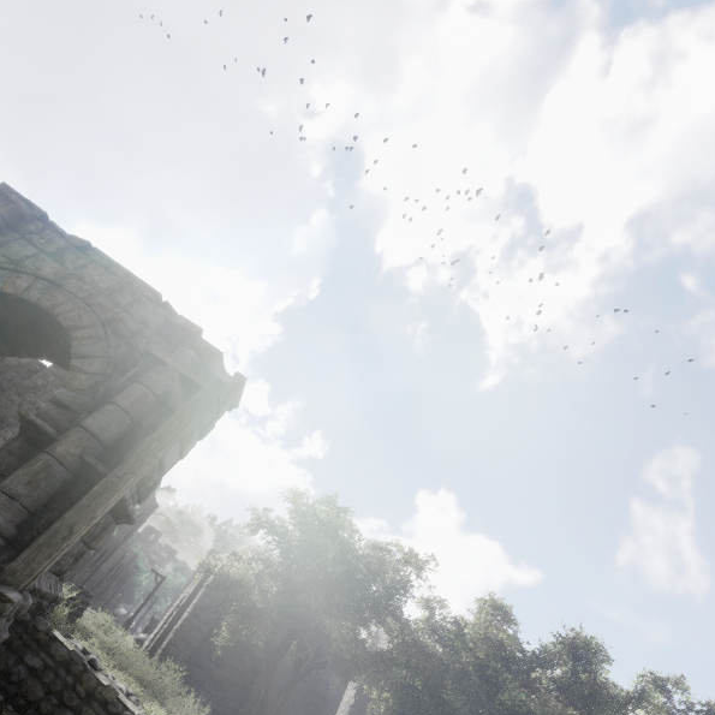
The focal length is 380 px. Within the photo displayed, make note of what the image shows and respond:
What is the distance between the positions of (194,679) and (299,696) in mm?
5506

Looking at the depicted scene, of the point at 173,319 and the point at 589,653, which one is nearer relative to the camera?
the point at 173,319

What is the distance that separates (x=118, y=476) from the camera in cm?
542

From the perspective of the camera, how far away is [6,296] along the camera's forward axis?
8300 millimetres

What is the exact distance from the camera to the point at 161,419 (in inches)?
313

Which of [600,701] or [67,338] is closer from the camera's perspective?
[67,338]

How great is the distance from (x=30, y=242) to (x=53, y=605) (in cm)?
782

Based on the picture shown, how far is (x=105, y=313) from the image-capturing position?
28.8 ft

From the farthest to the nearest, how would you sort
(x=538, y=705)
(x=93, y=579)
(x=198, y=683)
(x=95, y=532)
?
(x=93, y=579) → (x=198, y=683) → (x=538, y=705) → (x=95, y=532)

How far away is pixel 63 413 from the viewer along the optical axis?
7.28m

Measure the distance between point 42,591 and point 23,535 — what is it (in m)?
1.10

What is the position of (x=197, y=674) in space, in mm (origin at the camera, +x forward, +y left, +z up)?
(18682, 7641, -15146)

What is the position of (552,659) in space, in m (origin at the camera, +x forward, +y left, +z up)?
(11.88, -6.01, -9.31)

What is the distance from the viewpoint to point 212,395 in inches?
258

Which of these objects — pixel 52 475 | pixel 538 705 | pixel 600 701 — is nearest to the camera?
pixel 52 475

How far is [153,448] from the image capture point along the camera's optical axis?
5.77 meters

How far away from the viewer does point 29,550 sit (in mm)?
4671

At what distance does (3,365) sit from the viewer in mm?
17145

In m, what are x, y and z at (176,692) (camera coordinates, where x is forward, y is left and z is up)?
(14.03, 6.51, -12.01)

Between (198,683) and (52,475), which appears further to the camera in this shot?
(198,683)

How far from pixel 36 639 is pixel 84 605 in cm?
911

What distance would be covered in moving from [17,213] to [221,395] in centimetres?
746

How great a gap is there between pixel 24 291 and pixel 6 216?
233 cm
